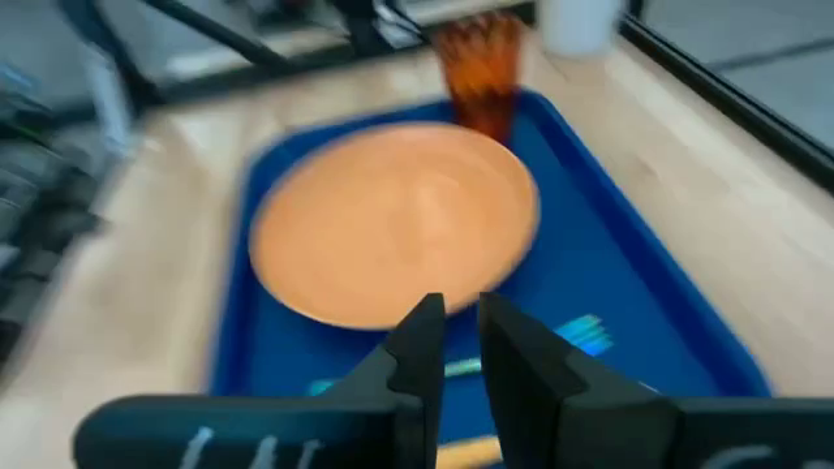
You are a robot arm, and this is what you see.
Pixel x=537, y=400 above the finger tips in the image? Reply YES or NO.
NO

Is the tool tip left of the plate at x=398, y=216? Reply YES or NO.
NO

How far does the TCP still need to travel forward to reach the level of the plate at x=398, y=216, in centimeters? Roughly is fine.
28 centimeters

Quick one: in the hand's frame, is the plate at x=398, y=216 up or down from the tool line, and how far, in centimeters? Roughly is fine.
7 centimeters down

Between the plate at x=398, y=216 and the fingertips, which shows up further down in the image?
the fingertips

